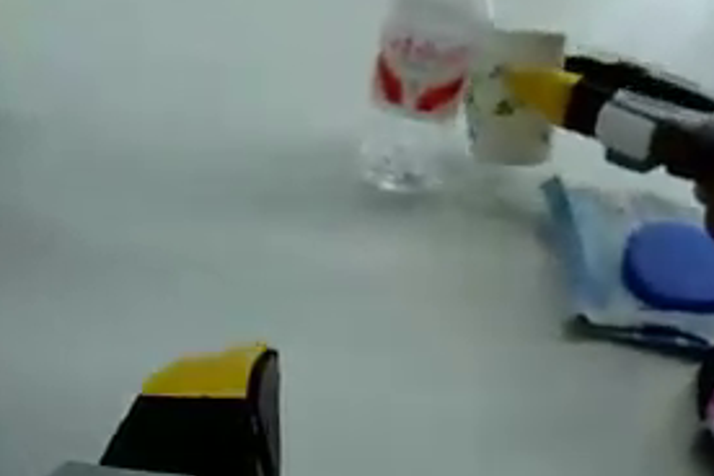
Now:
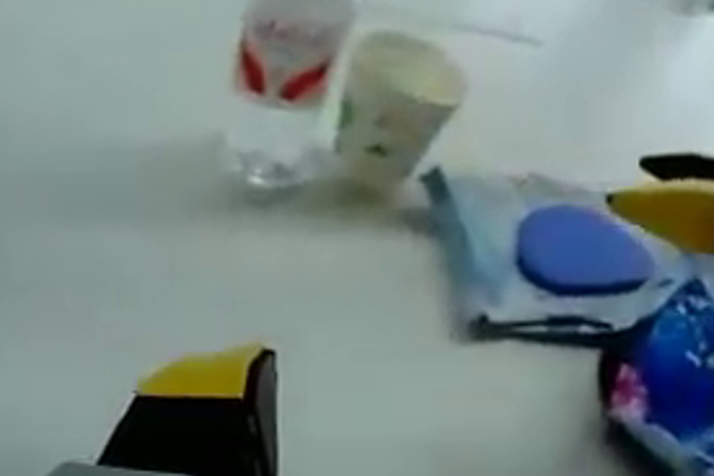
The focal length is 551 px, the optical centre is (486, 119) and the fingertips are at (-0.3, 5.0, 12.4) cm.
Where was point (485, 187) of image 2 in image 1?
[601, 201]
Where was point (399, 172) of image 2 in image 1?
[523, 183]
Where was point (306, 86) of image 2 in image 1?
[441, 99]
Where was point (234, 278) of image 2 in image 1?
[359, 273]
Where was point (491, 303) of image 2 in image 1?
[594, 308]
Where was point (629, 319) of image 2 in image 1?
out of view
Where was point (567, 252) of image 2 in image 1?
[671, 266]
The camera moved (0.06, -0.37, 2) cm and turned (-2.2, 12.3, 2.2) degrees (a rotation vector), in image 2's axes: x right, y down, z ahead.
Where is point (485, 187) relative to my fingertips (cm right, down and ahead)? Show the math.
Same point in image 1: (601, 201)
Lens distortion: too large to triangulate
Estimated depth ≈ 36.5 cm
Right of the camera = (x - centre x) · depth / focal length = (485 - 486) · 36.5 / 551 = -0.1 cm
Down from the camera = (y - centre y) · depth / focal length = (187 - 119) · 36.5 / 551 = 4.5 cm
From the fingertips = (right, down, depth) - fingertips = (-0.1, 4.5, 36.5) - (-0.3, 5.0, 12.4) = (0.2, -0.5, 24.1) cm
Would the fingertips close on that exact spot? no
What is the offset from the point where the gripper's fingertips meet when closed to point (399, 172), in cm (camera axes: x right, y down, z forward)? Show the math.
Same point in image 1: (523, 183)
Lens distortion: small
Corrected for the turn = (523, 183) rotated by (2.2, -12.3, -2.2) degrees = (406, 163)
Disparity in y = 163 - 172 = -9 px, too small to triangulate
Estimated depth ≈ 32.3 cm
Right of the camera = (x - centre x) · depth / focal length = (399 - 486) · 32.3 / 551 = -5.1 cm
Down from the camera = (y - centre y) · depth / focal length = (172 - 119) · 32.3 / 551 = 3.1 cm
From the fingertips = (right, down, depth) - fingertips = (-5.1, 3.1, 32.3) - (-0.3, 5.0, 12.4) = (-4.8, -1.9, 19.9) cm
Would the fingertips close on that exact spot? no
